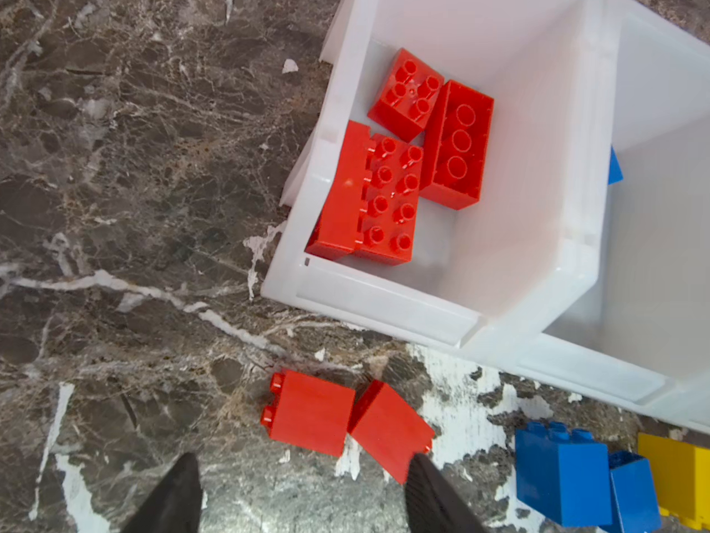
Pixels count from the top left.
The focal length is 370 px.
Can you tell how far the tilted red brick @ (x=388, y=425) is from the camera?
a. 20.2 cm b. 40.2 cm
a. 20.2 cm
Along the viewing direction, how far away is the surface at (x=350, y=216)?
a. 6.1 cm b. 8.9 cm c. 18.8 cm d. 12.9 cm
c. 18.8 cm
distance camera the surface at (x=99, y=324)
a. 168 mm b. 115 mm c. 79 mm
a. 168 mm
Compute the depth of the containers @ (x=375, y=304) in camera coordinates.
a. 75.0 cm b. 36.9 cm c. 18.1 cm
c. 18.1 cm
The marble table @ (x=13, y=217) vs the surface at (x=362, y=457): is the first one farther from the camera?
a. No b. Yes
a. No
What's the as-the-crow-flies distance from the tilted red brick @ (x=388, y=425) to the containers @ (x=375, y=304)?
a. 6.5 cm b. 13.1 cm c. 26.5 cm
a. 6.5 cm
